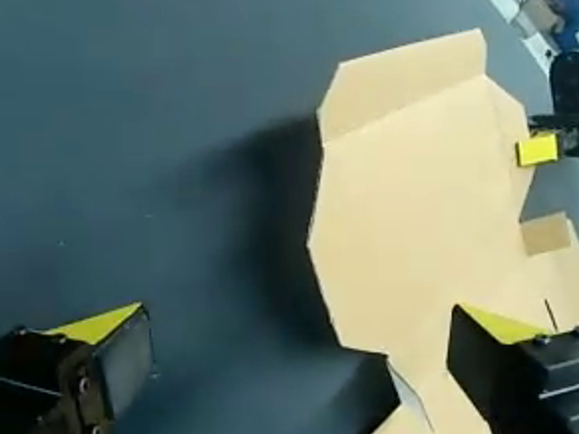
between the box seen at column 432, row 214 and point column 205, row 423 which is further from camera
The box seen at column 432, row 214.

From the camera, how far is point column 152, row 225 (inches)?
Roughly 9.3 in.

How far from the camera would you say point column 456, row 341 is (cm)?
Roughly 10.9 cm.

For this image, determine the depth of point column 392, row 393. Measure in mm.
Roughly 269 mm.

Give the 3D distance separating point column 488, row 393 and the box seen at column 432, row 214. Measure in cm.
Roughly 19.6 cm.

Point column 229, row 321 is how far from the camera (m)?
Roughly 0.237 m.

